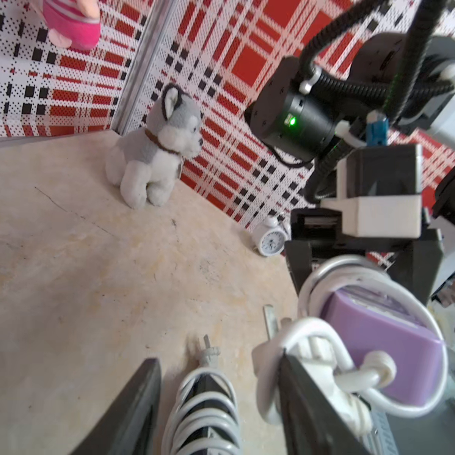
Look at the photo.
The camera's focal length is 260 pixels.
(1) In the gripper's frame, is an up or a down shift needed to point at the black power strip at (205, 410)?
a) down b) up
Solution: a)
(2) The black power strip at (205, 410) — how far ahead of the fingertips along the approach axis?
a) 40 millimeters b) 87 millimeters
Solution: b)
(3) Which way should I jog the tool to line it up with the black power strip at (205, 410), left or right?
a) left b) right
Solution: a)
